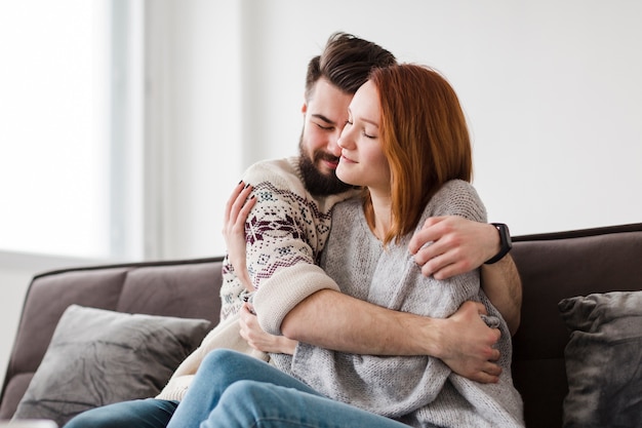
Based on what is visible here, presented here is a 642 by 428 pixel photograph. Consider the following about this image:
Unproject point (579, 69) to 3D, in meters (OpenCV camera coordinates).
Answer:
(0.84, -0.47, 2.67)

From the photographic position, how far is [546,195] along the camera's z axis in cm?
272

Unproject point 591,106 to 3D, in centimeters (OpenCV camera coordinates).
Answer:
(87, -35, 264)

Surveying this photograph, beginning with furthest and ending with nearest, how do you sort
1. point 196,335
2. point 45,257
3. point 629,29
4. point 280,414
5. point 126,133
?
point 126,133, point 45,257, point 629,29, point 196,335, point 280,414

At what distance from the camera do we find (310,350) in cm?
153

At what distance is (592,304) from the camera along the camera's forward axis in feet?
5.17

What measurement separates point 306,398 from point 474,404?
1.23 feet

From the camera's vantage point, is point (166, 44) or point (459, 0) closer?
point (459, 0)

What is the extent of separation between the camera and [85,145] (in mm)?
3641

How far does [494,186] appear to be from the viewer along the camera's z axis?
2.83 m

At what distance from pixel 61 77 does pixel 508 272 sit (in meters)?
2.56

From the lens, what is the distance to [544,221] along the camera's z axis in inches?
107

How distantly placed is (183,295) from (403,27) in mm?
1444

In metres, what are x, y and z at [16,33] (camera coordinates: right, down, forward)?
(-1.22, -0.72, 3.30)

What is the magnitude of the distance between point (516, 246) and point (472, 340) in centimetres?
47

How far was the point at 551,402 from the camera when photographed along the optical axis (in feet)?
5.49

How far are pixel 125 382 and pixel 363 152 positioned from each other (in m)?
0.91

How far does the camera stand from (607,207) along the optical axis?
102 inches

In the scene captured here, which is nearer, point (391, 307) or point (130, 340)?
point (391, 307)

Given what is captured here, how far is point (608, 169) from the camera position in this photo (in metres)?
2.58

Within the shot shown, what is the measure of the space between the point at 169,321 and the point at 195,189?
5.46 feet

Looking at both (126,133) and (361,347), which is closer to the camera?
(361,347)

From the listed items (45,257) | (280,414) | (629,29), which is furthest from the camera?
(45,257)
